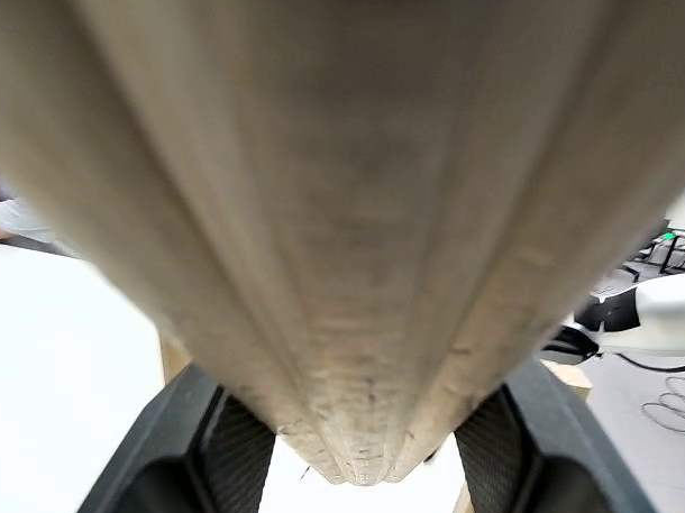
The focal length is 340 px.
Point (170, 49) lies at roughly 31 mm from the camera.
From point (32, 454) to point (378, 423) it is 471 mm.
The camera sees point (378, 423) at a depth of 69 mm.
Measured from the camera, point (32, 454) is 350 mm away.
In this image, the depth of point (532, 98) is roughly 32 mm.
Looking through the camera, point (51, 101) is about 33 mm away.
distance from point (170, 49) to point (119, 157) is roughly 12 mm
